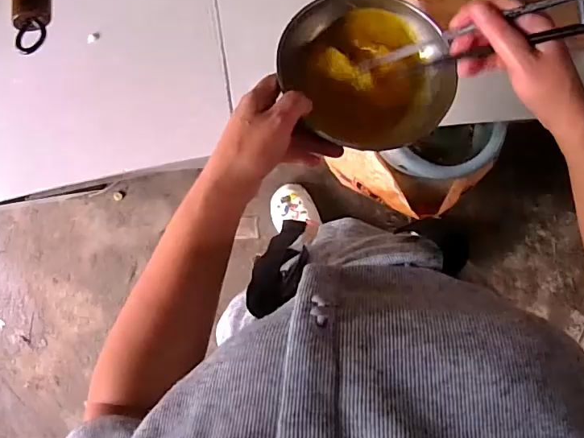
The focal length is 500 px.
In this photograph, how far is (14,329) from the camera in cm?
143.9

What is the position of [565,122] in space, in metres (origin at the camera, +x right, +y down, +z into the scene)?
(0.198, -0.073, 0.314)

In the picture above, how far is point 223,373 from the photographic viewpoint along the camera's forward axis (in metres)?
0.24

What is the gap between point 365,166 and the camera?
81.4 centimetres

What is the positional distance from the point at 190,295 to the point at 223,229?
0.183 feet

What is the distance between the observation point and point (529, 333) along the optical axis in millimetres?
232

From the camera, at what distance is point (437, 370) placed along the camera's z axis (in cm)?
21.8

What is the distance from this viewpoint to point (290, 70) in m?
0.41

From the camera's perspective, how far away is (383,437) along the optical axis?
0.19 m

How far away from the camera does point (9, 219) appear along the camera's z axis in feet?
4.55

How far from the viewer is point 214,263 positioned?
14.56 inches

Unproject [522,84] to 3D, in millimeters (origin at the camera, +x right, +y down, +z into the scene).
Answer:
(165, -99, 317)

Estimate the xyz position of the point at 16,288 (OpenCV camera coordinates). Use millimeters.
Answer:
(-900, 213, 1426)
